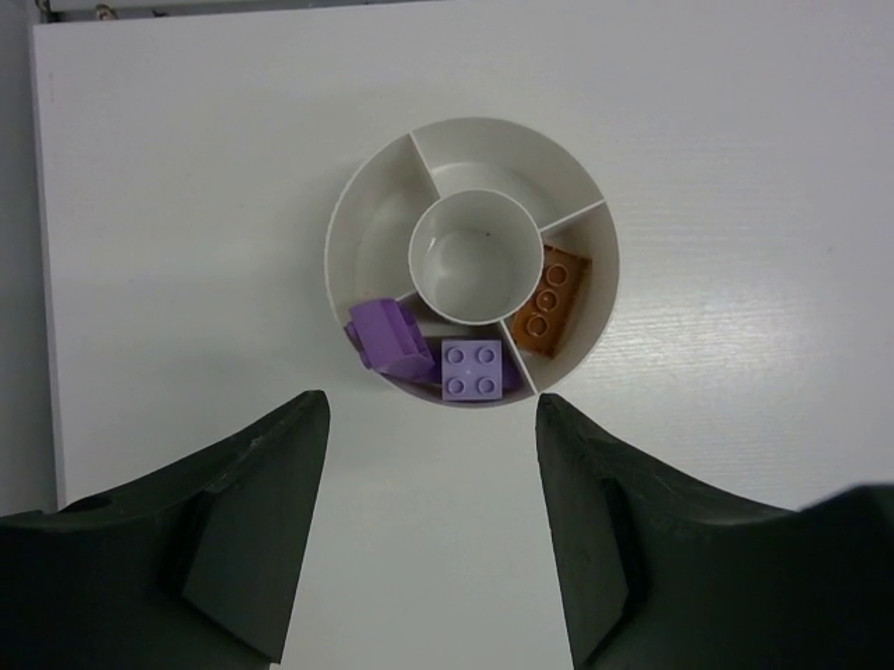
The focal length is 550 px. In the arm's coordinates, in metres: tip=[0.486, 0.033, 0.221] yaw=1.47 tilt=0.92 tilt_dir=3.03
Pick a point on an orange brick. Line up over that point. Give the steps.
Orange brick: at (549, 296)
Going straight down, the gripper lands at: (438, 383)
Offset right in the picture ≈ 0.064 m
Offset up in the picture ≈ 0.049 m
Picture right, in the arm's axes = (cos(yaw), sin(yaw)) = (cos(1.47), sin(1.47)) = (0.101, 0.995)
Picture up, in the arm's axes = (-sin(yaw), cos(yaw)) = (-0.995, 0.101)
Move = offset right × picture right + offset up × picture up = 0.064 × (0.101, 0.995) + 0.049 × (-0.995, 0.101) = (-0.042, 0.069) m
Target = tip + move = (0.486, 0.033) + (-0.042, 0.069) = (0.444, 0.102) m
Distance to move = √((-0.042)² + 0.069²) = 0.081 m
Already lined up (within 0.02 m)? 0.081 ≥ 0.02, so no
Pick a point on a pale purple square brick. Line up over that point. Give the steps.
Pale purple square brick: at (472, 370)
Going straight down, the gripper lands at: (438, 383)
Offset right in the picture ≈ 0.017 m
Offset up in the picture ≈ 0.007 m
Picture right, in the arm's axes = (cos(yaw), sin(yaw)) = (cos(1.47), sin(1.47)) = (0.101, 0.995)
Picture up, in the arm's axes = (-sin(yaw), cos(yaw)) = (-0.995, 0.101)
Move = offset right × picture right + offset up × picture up = 0.017 × (0.101, 0.995) + 0.007 × (-0.995, 0.101) = (-0.005, 0.018) m
Target = tip + move = (0.486, 0.033) + (-0.005, 0.018) = (0.481, 0.051) m
Distance to move = √((-0.005)² + 0.018²) = 0.019 m
Already lined up (within 0.02 m)? 0.019 < 0.02, so yes
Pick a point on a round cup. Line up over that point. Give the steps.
Round cup: at (475, 258)
Going straight down, the gripper lands at: (438, 383)
Offset right in the picture ≈ 0.022 m
Offset up in the picture ≈ 0.075 m
Picture right, in the arm's axes = (cos(yaw), sin(yaw)) = (cos(1.47), sin(1.47)) = (0.101, 0.995)
Picture up, in the arm's axes = (-sin(yaw), cos(yaw)) = (-0.995, 0.101)
Move = offset right × picture right + offset up × picture up = 0.022 × (0.101, 0.995) + 0.075 × (-0.995, 0.101) = (-0.072, 0.029) m
Target = tip + move = (0.486, 0.033) + (-0.072, 0.029) = (0.414, 0.062) m
Distance to move = √((-0.072)² + 0.029²) = 0.078 m
Already lined up (within 0.02 m)? 0.078 ≥ 0.02, so no
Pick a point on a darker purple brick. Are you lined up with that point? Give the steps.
Darker purple brick: at (389, 335)
Going straight down, the gripper lands at: (438, 383)
Offset right in the picture ≈ -0.022 m
Offset up in the picture ≈ 0.023 m
Picture right, in the arm's axes = (cos(yaw), sin(yaw)) = (cos(1.47), sin(1.47)) = (0.101, 0.995)
Picture up, in the arm's axes = (-sin(yaw), cos(yaw)) = (-0.995, 0.101)
Move = offset right × picture right + offset up × picture up = -0.022 × (0.101, 0.995) + 0.023 × (-0.995, 0.101) = (-0.025, -0.020) m
Target = tip + move = (0.486, 0.033) + (-0.025, -0.020) = (0.461, 0.013) m
Distance to move = √((-0.025)² + (-0.020)²) = 0.032 m
Lined up (within 0.02 m)? 0.032 ≥ 0.02, so no
